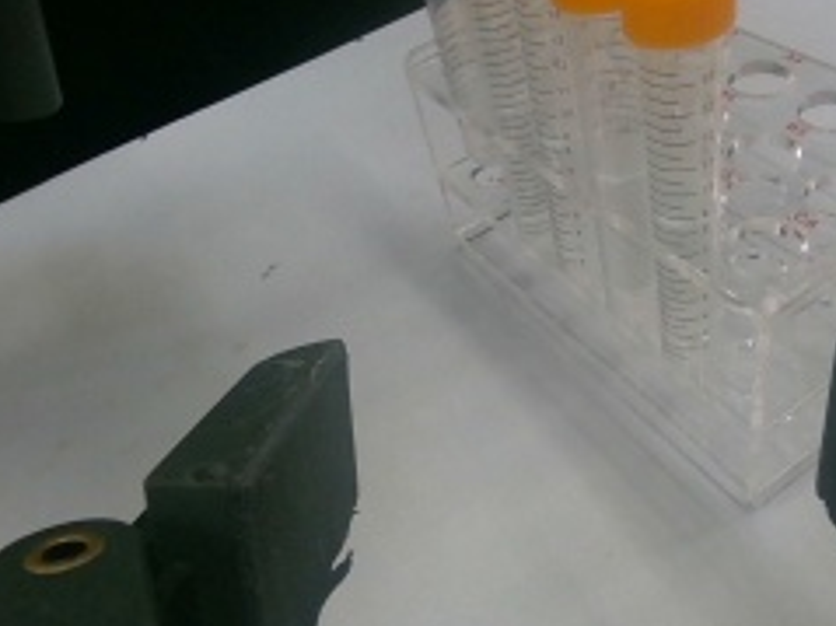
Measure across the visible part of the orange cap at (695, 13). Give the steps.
Physical span ~ 2.0 cm
Endpoints: (624, 13), (736, 13)
Apparent span = 736 - 624 = 112 px
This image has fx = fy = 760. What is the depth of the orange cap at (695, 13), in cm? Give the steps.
Distance = focal length * physical span / apparent span = 760 * 2.0 / 112 = 13.6 cm
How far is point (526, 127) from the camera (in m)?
0.204
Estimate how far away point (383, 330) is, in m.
0.265
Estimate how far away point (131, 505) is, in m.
0.234
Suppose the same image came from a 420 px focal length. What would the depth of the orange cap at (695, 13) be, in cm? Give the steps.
Distance = focal length * physical span / apparent span = 420 * 2.0 / 112 = 7.5 cm
